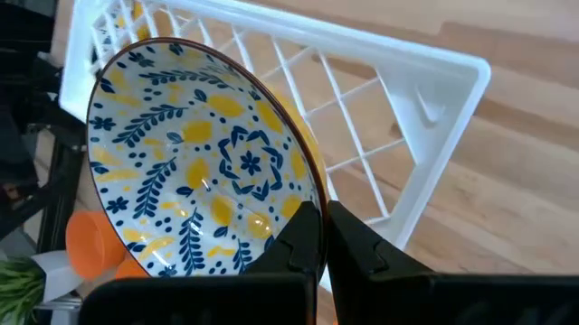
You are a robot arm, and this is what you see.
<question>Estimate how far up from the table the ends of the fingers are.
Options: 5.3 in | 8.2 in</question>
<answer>8.2 in</answer>
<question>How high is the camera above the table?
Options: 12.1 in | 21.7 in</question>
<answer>12.1 in</answer>
